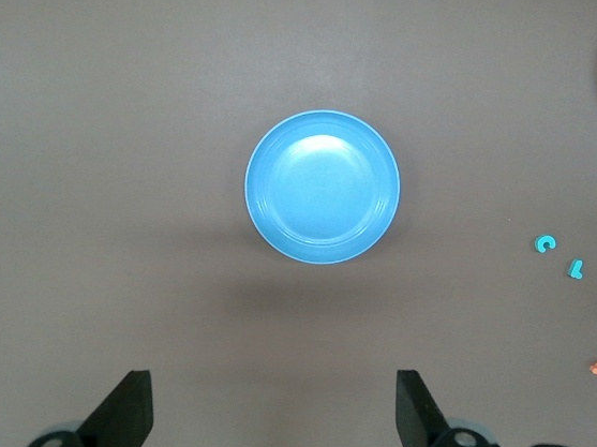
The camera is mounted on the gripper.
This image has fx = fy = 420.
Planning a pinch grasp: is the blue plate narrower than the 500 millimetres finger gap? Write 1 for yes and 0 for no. 1
